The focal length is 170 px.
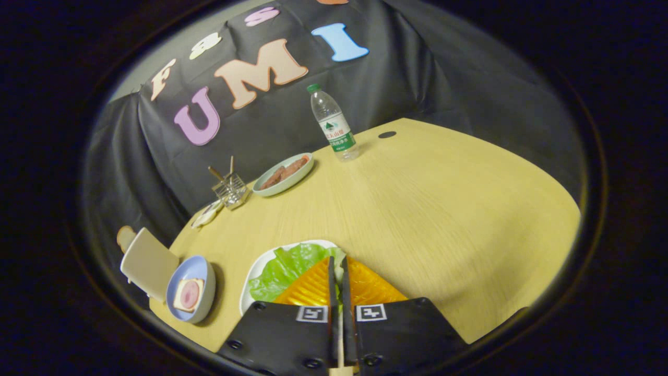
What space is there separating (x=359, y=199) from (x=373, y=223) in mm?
69

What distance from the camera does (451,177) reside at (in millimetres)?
222

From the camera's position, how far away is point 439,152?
0.971 ft

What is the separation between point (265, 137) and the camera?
711mm

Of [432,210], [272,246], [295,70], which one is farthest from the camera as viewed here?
[295,70]

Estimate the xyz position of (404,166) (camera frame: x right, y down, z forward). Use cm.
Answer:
(12.5, -6.2, 30.6)

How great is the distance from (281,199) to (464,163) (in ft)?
1.31

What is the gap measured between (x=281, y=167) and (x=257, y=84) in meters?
0.49

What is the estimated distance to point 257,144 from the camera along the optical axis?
2.376 ft

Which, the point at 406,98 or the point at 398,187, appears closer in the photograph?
the point at 398,187

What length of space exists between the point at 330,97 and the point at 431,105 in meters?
0.55

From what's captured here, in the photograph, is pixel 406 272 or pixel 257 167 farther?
pixel 257 167

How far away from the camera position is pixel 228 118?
62.4cm

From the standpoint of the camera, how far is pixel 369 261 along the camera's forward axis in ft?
0.55

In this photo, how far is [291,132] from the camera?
71.6 cm

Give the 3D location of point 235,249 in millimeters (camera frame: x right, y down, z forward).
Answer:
(-212, 130, 290)

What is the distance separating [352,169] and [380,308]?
34.1cm

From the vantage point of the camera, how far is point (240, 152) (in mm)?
728

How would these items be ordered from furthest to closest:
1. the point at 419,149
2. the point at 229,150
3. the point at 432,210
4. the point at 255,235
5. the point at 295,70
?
1. the point at 229,150
2. the point at 295,70
3. the point at 419,149
4. the point at 255,235
5. the point at 432,210

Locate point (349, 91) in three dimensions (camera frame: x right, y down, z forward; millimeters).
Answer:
(48, -510, 612)

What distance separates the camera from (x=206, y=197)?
80.8 cm

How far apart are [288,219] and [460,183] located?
0.990 feet
